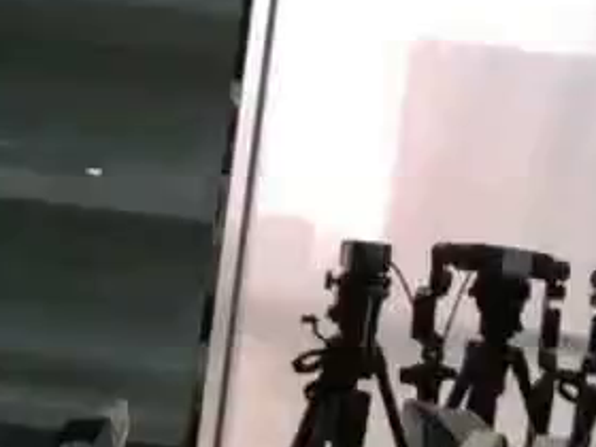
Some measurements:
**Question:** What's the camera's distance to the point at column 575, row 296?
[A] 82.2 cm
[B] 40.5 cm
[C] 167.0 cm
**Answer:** C

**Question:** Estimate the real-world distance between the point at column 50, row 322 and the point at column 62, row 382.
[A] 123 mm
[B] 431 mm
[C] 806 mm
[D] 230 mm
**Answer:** D

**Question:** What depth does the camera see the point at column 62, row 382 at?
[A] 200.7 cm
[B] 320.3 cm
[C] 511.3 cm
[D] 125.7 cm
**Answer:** D

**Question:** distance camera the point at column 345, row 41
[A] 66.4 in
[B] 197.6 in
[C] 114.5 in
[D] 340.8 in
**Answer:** A

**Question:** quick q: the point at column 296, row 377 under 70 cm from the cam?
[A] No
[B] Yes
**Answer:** A

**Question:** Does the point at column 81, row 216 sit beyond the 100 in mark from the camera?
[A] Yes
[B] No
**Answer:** B

